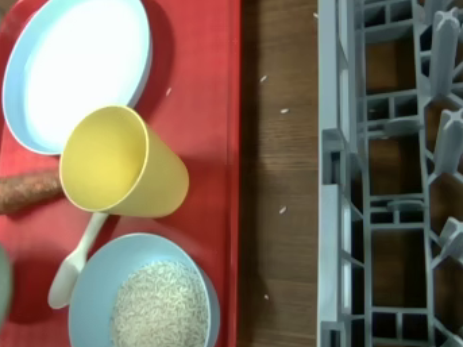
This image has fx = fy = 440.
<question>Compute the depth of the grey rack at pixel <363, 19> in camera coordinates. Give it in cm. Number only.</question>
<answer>31.2</answer>
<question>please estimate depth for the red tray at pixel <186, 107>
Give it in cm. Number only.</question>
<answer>38.1</answer>
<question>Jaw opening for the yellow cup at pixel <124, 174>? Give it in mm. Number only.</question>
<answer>91</answer>
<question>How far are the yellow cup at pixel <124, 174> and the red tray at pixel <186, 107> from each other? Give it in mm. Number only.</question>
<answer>84</answer>
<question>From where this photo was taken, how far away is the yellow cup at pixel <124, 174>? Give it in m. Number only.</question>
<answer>0.352</answer>
